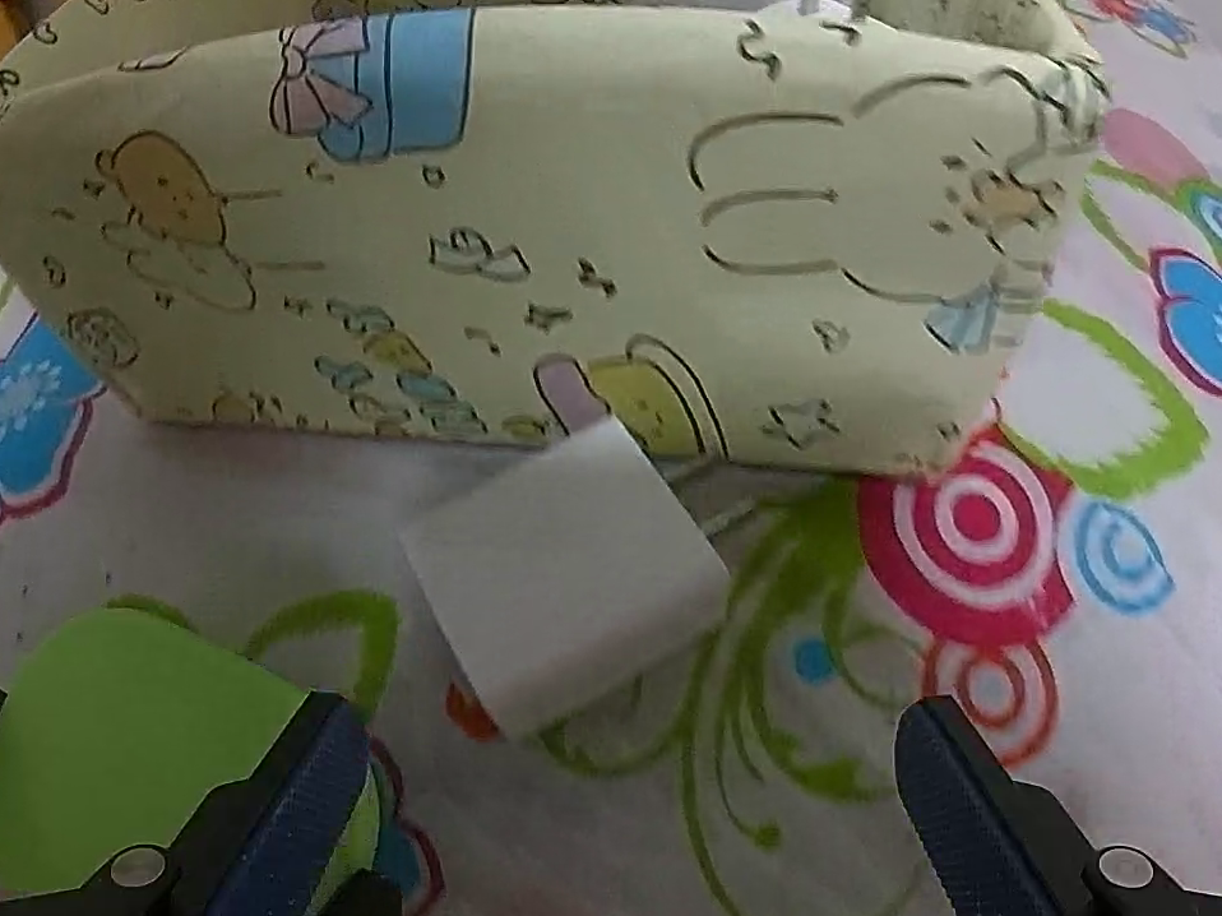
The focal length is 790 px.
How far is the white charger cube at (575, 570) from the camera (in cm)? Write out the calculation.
Real size ≈ 4.5 cm
Endpoints: (448, 641), (684, 510)
Size in the image = √((684 - 448)² + (641 - 510)²) = 270 px
Depth = focal length · real size / size in the image = 790 · 4.5 / 270 = 13.2 cm
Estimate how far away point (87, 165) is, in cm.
9.4
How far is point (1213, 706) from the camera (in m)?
0.131
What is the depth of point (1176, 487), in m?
0.158
